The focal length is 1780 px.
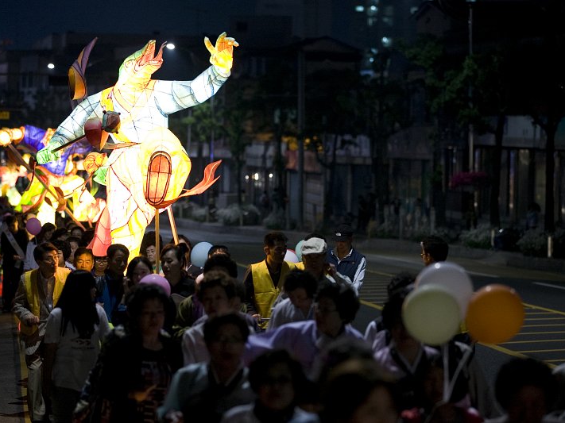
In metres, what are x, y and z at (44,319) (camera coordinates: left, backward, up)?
(1.95, -14.60, -0.89)

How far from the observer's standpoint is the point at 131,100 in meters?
22.3

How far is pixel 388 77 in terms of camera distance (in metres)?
76.9

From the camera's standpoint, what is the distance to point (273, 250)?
14.6 metres

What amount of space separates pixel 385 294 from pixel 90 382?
23.5 metres

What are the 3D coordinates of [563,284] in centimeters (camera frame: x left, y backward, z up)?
(-581, -3686, -151)

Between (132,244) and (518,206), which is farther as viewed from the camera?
(518,206)

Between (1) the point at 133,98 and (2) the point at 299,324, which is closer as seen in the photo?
(2) the point at 299,324

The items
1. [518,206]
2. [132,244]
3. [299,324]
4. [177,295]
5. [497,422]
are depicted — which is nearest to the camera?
[497,422]

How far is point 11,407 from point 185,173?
5414mm

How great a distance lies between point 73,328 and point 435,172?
5281 centimetres

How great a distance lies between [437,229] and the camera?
55.7 metres

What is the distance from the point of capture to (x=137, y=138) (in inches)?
871

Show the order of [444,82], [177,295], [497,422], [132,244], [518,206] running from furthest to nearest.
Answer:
[518,206]
[444,82]
[132,244]
[177,295]
[497,422]

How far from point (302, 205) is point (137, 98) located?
45720mm

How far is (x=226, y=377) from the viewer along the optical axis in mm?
8269

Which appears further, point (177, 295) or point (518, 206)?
point (518, 206)

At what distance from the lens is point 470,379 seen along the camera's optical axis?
899 cm

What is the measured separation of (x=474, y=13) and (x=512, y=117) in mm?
5340

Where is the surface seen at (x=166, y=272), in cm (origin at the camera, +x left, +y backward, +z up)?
(90, -1387, -48)

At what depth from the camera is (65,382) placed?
11.5m

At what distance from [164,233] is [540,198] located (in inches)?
677

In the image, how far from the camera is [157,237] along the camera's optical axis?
18240 mm
